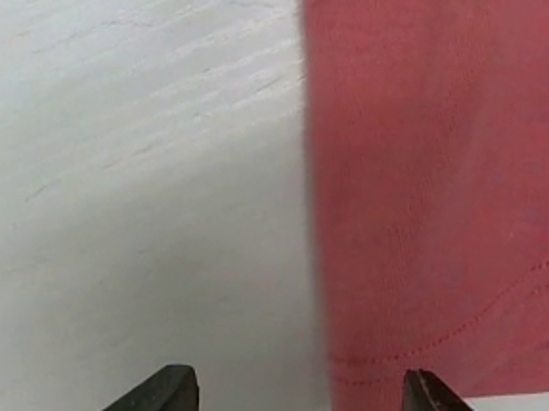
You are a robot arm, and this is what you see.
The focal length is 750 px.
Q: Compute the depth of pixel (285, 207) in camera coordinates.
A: 19 centimetres.
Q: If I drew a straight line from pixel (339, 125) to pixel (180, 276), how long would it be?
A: 5 centimetres.
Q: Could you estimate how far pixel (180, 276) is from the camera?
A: 19 centimetres.
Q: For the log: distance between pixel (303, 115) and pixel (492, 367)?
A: 9 centimetres.
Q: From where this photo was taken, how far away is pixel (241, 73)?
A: 18 centimetres.
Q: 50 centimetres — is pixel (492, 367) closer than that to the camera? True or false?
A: True.
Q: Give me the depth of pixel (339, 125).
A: 18 centimetres.
